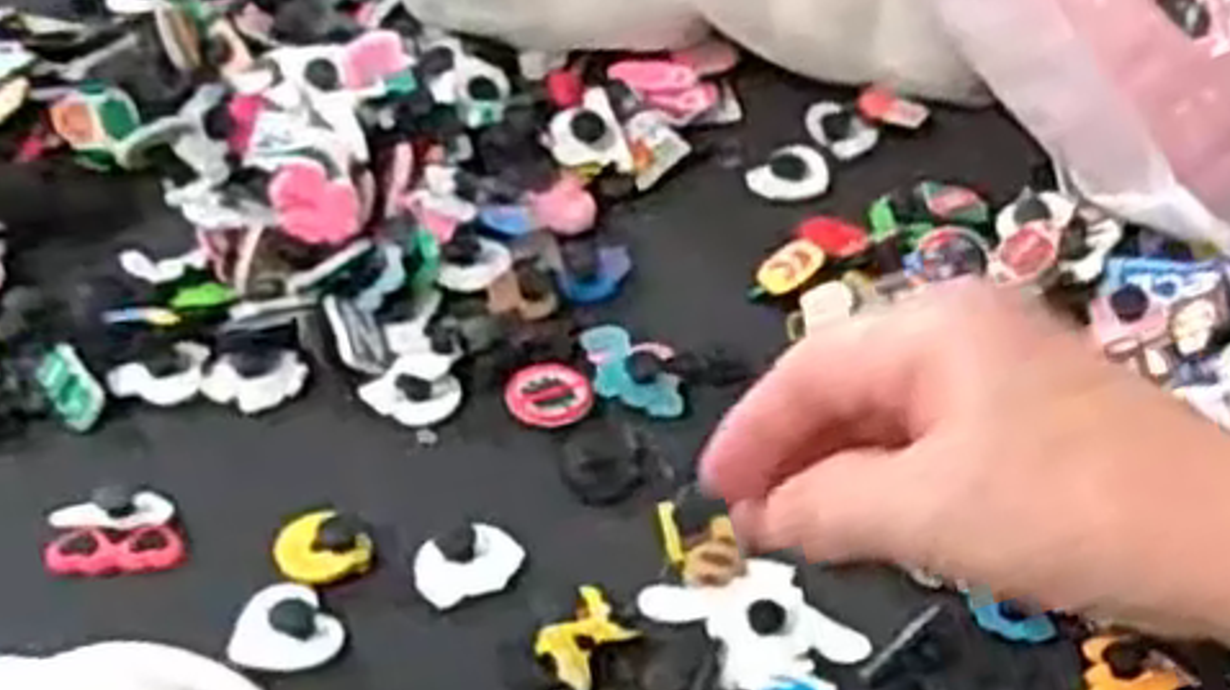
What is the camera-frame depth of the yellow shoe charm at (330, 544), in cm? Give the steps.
Edges: (270, 549), (377, 550)
Physical size parallel to the image plane ~ 2.9 cm
Apparent size = sqrt((377 - 270)**2 + (550 - 549)**2) = 107 px
Focal length ~ 1660 px
Depth = focal length * physical size / apparent size = 1660 * 2.9 / 107 = 45.0 cm
